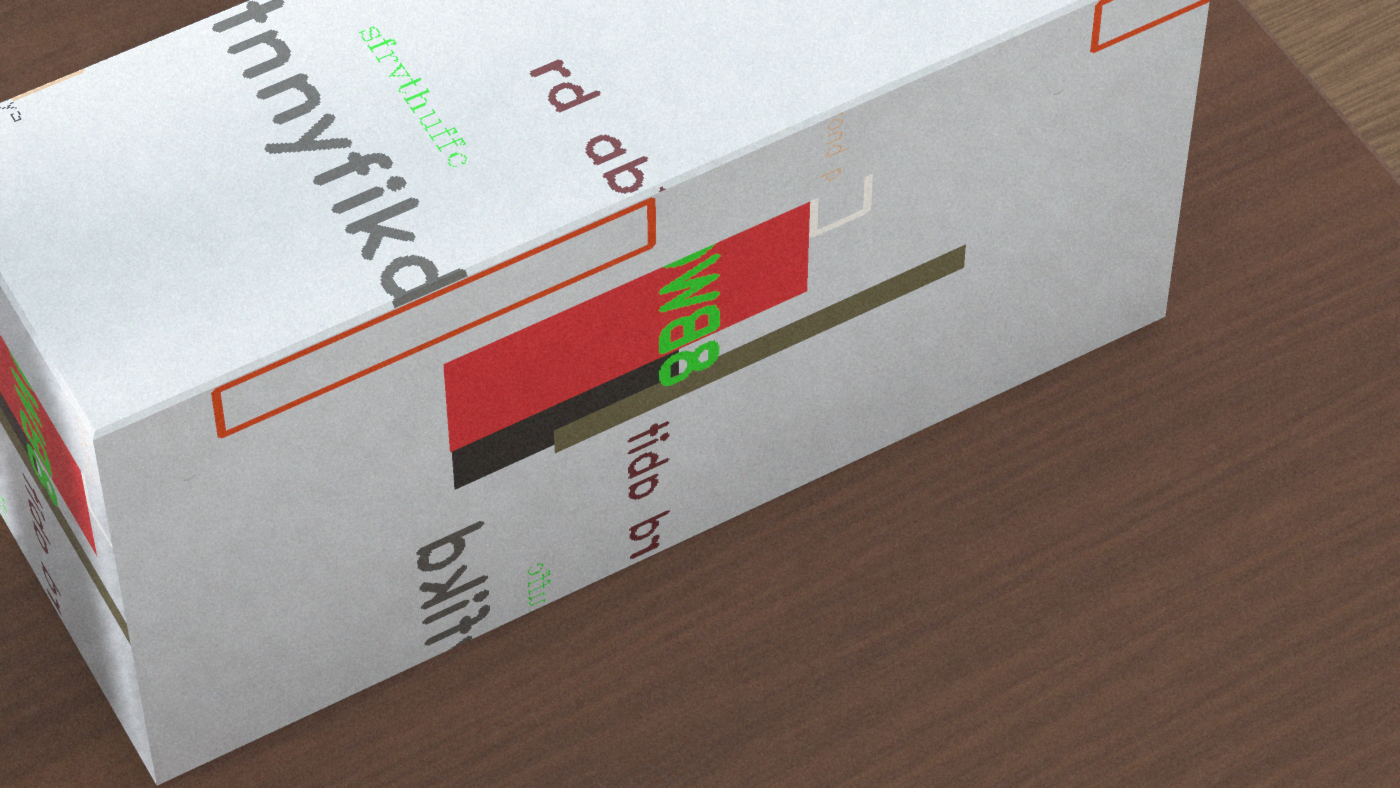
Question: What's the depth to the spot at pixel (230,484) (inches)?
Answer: 24.4 inches

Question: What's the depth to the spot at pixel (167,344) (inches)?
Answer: 23.8 inches

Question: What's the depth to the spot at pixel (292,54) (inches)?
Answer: 25.0 inches

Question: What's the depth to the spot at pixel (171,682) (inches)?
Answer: 25.6 inches

